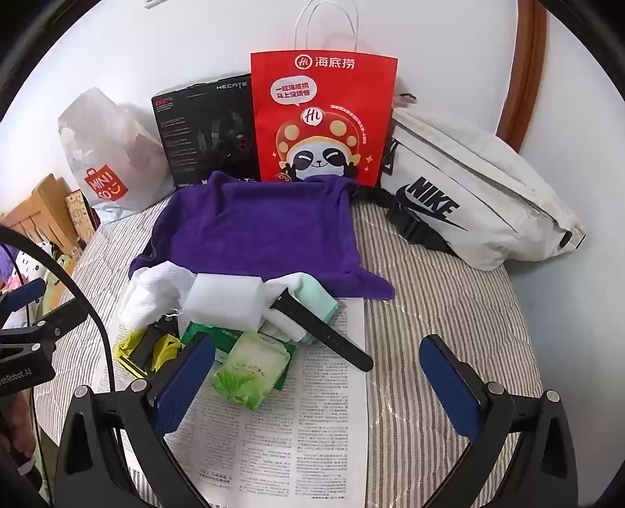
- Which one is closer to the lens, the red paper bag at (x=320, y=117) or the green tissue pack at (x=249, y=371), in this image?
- the green tissue pack
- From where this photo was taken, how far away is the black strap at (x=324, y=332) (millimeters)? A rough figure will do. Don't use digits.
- two hundred sixty-one millimetres
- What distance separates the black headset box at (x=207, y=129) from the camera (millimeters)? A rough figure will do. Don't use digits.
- three hundred sixty-four millimetres
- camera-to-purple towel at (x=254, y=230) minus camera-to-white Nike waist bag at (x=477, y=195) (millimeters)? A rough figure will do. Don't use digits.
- ninety-nine millimetres
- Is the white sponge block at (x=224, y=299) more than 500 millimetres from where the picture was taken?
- no
